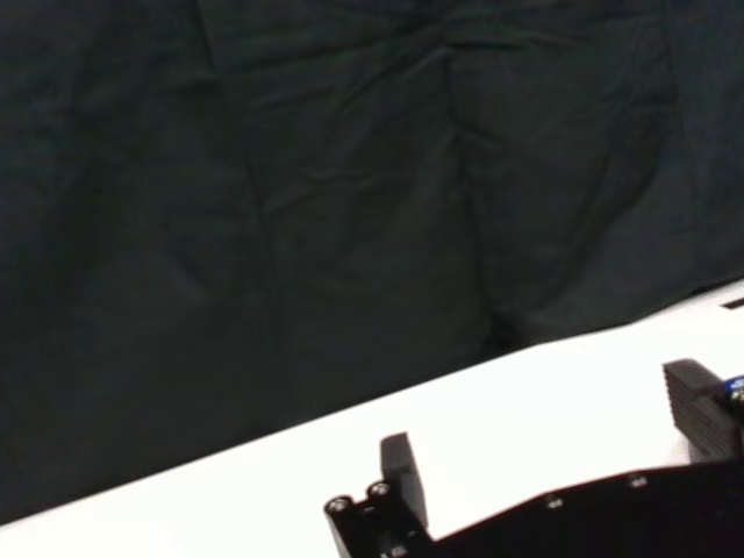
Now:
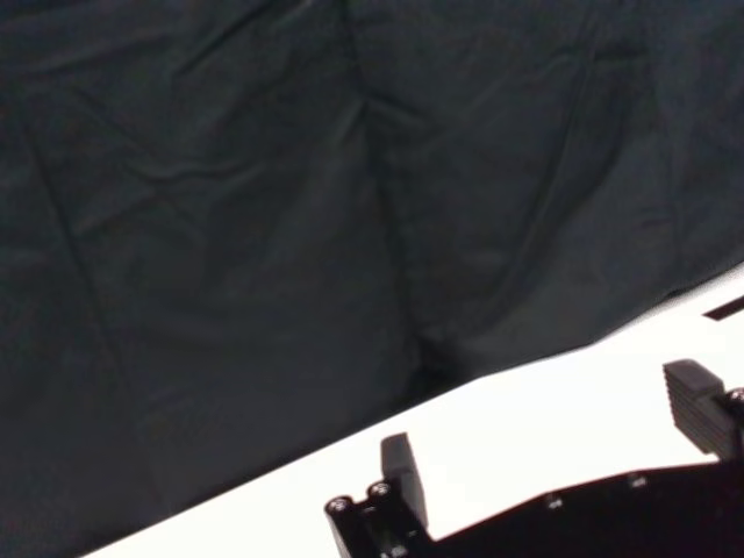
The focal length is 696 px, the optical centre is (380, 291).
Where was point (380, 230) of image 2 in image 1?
[464, 226]
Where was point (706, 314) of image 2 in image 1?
[723, 305]
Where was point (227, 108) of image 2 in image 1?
[364, 134]
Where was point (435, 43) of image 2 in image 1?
[510, 91]
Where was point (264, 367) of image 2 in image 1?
[376, 319]
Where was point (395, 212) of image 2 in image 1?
[476, 213]
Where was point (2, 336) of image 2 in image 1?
[213, 278]
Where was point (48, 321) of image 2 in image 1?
[241, 270]
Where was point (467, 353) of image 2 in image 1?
[528, 325]
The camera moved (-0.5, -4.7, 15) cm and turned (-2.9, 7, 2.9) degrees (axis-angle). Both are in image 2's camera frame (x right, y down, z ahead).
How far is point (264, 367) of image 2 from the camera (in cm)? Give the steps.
Same point in image 1: (376, 319)
Lens distortion: small
With the camera's turn undone = (376, 319) rotated by (2.9, -7, -2.9) degrees = (291, 286)
Shift in y = 286 - 367 = -81 px
Pixels from centre = 286 - 291 = -5 px
Depth = (focal length × move down - pixels from centre × move ahead) / shift = (696 × (-4.7) - (-5) × 15) / (-81) = (-3271.2 - (-75)) / (-81) = -3196.2 / (-81) = 39.5 cm
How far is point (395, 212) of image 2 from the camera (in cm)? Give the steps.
Same point in image 1: (476, 213)
Lens distortion: small
With the camera's turn undone = (476, 213) rotated by (2.9, -7, -2.9) degrees = (386, 175)
Shift in y = 175 - 212 = -37 px
Pixels from centre = 175 - 291 = -116 px
Depth = (focal length × move down - pixels from centre × move ahead) / shift = (696 × (-4.7) - (-116) × 15) / (-37) = (-3271.2 - (-1740)) / (-37) = -1531.2 / (-37) = 41.4 cm
